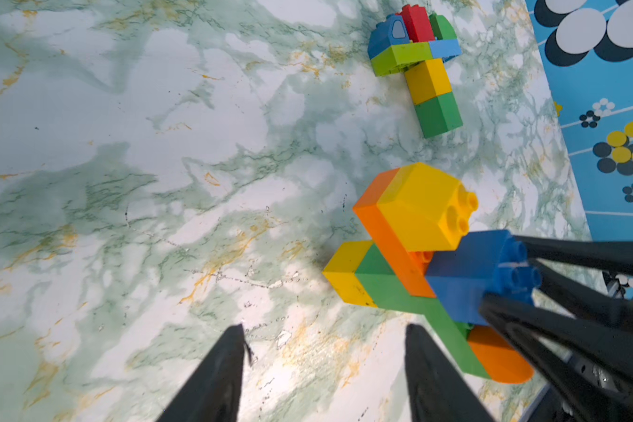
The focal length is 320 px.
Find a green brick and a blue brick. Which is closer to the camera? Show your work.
Green brick: pixel (437, 113), depth ≈ 34.5 cm
Blue brick: pixel (487, 266), depth ≈ 15.0 cm
Depths: 15.0 < 34.5
Answer: blue brick
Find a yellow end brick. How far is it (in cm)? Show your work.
Position in the image: (428, 77)
Edge pixels: (420, 62), (433, 97)
Size in the image = √((433 − 420)² + (97 − 62)²) = 37 px
Actual size ≈ 3.9 cm
Distance = focal length × actual size / size in the image = 320 × 3.9 / 37 = 33.7 cm
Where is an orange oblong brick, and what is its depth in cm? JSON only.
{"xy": [409, 266], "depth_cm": 17.4}
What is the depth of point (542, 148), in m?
0.535
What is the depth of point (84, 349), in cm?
17.1
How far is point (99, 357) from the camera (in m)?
0.174
